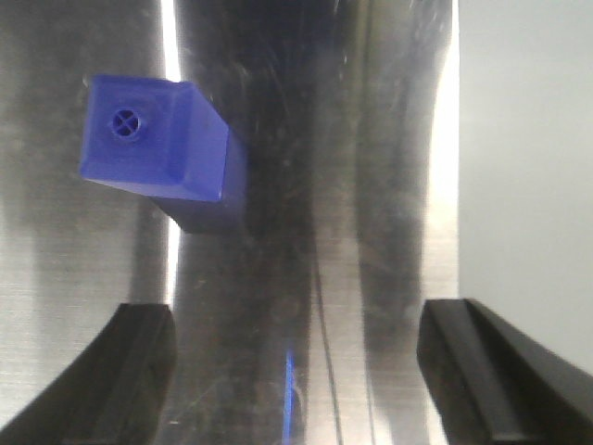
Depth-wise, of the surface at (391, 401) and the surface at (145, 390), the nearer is the surface at (145, 390).
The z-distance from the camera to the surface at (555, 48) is 1002 millimetres.
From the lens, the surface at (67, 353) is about 259 millimetres away.
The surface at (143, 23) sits 278 millimetres from the camera.
